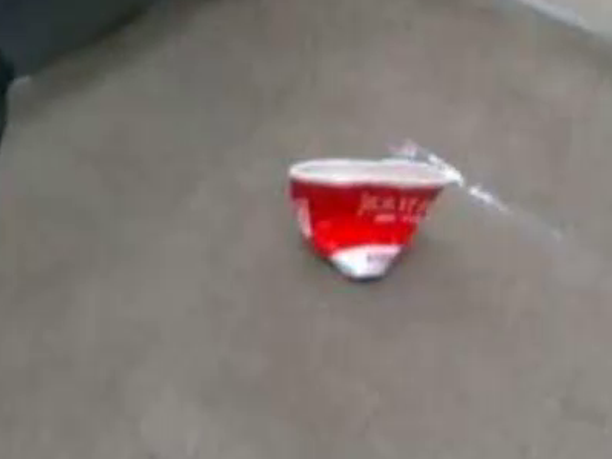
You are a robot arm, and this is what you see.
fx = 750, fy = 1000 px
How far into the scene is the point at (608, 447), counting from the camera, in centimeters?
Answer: 67.0 cm.
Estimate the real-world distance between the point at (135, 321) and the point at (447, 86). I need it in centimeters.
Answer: 52.2 cm.
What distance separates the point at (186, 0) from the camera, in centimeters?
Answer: 107.8 cm.
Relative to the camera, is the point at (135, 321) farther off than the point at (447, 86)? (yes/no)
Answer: No.
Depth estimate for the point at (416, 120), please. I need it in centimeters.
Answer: 96.1 cm.
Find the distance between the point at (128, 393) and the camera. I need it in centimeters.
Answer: 63.6 cm.
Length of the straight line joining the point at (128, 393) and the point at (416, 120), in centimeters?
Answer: 48.1 cm.
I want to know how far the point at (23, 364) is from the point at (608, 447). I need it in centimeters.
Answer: 49.9 cm.
